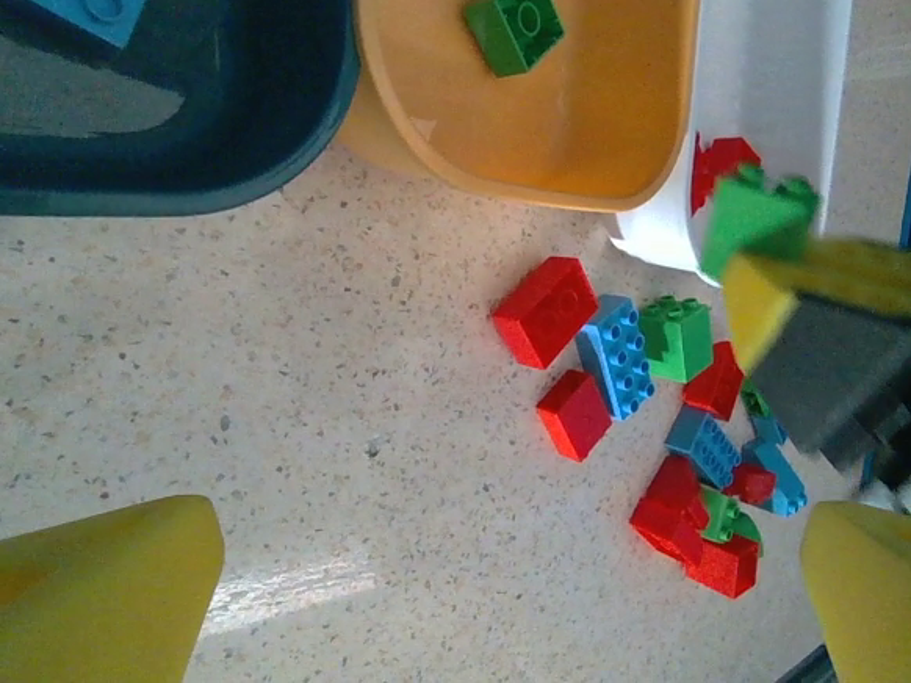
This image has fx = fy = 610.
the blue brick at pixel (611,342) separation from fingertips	24.1 centimetres
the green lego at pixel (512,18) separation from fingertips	21.9 centimetres
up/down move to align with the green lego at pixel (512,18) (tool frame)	up 6.5 centimetres
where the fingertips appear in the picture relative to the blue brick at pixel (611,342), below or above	below
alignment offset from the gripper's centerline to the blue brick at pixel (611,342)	right 5.4 centimetres; down 9.3 centimetres
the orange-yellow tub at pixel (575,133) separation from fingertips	23.9 centimetres
